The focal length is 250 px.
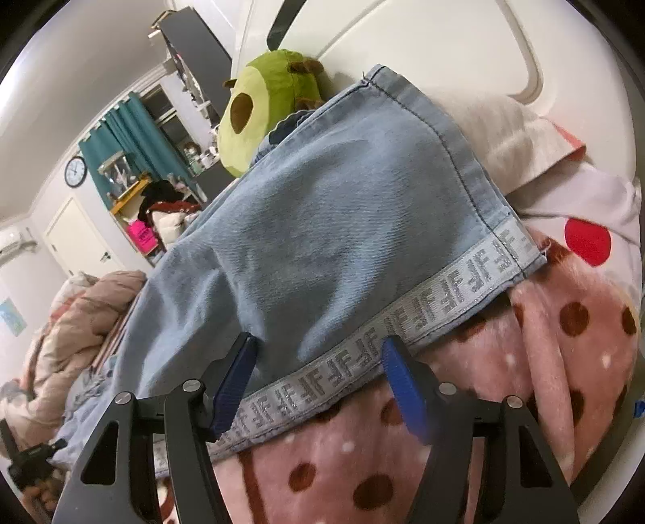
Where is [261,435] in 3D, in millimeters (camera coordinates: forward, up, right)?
(118, -92, -32)

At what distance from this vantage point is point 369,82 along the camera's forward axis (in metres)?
0.12

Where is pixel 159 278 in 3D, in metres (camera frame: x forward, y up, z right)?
(0.135, -0.002, -0.100)

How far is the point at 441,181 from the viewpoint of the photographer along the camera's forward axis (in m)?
0.11

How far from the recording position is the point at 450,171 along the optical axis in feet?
0.36

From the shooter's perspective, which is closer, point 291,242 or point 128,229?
point 291,242

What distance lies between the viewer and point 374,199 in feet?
0.37

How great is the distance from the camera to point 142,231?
2.28 m

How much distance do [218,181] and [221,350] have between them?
1.41 m

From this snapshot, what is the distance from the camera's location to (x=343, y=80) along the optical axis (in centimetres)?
28.2

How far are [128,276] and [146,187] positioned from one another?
1.23m

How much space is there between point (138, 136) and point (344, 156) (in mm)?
3199

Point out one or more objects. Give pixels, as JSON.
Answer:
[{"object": "pink dotted blanket", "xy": [544, 342]}]

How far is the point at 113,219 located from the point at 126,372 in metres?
3.34

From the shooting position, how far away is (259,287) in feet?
0.39

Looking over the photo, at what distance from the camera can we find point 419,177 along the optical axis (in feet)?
0.36

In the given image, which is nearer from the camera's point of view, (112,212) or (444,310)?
(444,310)

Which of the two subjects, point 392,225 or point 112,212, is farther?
point 112,212
